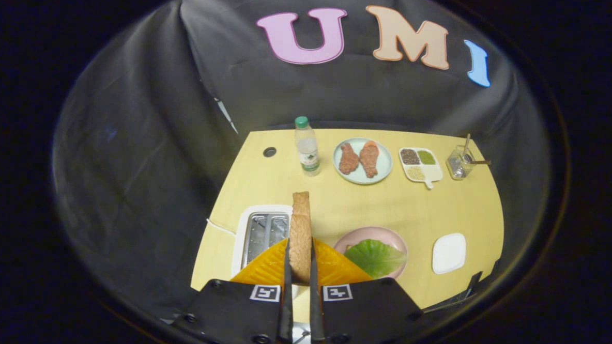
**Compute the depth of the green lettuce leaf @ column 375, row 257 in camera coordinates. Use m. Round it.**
That's 0.34 m.

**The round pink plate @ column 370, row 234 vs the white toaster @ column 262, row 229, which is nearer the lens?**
The white toaster is closer.

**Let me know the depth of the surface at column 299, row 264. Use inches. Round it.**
4 in or so.

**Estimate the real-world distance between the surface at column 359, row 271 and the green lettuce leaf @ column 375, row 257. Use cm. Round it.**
Estimated: 33 cm.

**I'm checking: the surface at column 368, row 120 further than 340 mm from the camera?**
yes

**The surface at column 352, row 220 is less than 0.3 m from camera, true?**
no

